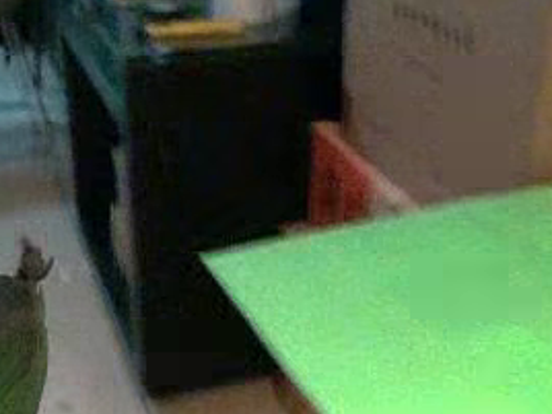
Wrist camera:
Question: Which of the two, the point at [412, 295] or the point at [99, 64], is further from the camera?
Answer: The point at [99, 64].

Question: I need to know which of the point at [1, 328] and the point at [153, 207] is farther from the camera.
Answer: The point at [153, 207].

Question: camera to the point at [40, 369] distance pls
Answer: 10.0 cm.

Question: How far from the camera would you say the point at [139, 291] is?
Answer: 107.0 cm.

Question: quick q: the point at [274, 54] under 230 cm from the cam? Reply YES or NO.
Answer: YES.

